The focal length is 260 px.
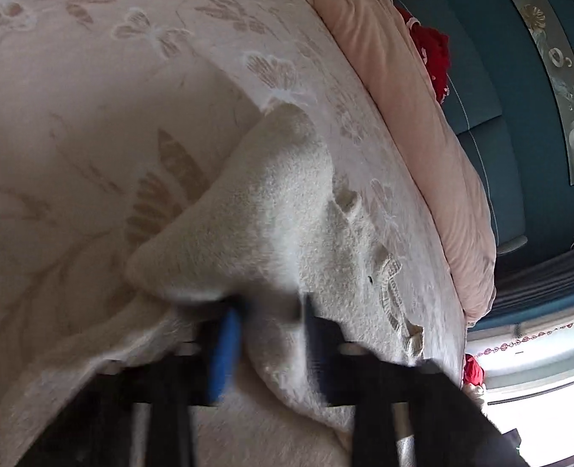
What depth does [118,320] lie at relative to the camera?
0.334 ft

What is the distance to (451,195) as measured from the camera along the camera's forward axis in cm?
77.2

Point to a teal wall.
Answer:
(526, 168)

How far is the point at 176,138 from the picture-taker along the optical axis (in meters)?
0.159

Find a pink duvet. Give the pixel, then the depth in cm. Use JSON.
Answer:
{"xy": [399, 126], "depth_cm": 66.1}

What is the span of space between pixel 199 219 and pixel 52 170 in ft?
0.295

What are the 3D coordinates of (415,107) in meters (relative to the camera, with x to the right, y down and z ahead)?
(0.378, -0.360, 0.628)

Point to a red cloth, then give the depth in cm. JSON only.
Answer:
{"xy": [433, 53], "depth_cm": 78.1}

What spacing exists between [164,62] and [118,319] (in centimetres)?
18.9

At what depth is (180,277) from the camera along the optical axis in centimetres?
10.2

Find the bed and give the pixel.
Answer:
(61, 83)

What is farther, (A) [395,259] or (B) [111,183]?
(A) [395,259]

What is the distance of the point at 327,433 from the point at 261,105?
32.2cm

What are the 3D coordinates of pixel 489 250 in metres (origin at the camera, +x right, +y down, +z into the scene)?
(1.136, 0.092, 1.131)

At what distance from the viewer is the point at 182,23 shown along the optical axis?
7.07 inches

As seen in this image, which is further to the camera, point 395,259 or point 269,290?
point 395,259

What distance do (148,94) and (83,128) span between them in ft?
0.184

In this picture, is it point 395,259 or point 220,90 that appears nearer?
point 220,90

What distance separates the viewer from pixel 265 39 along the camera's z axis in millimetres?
288

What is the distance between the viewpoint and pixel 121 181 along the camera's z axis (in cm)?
12.4

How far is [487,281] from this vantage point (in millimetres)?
1150
